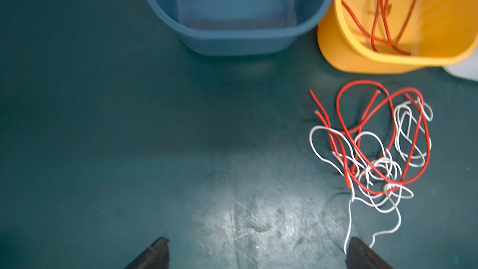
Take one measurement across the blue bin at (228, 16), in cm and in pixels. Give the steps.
Actual size: about 13.7 cm
Edge pixels: (158, 16), (322, 16)
Apparent size = 322 - 158 = 164 px
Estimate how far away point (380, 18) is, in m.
0.245
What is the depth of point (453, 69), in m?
0.243
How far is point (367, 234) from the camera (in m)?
0.243
